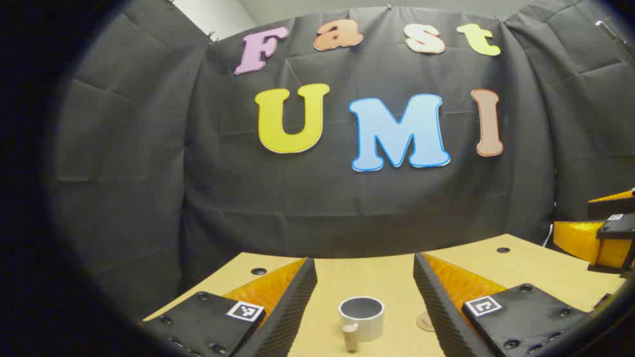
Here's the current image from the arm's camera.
Find the depth of the spot at pixel (x=365, y=26).
a: 0.19 metres
b: 0.32 metres
c: 0.54 metres
c
camera to the spot at pixel (x=198, y=122) distance pls
a: 0.70 metres
b: 1.20 metres
a
What distance is the spot at pixel (x=236, y=266) from the camera at?
a: 0.55 metres
b: 0.26 metres
c: 1.14 metres
a
Report the depth value at the spot at pixel (x=244, y=191).
a: 0.66 metres
b: 1.06 metres
c: 1.68 metres
a
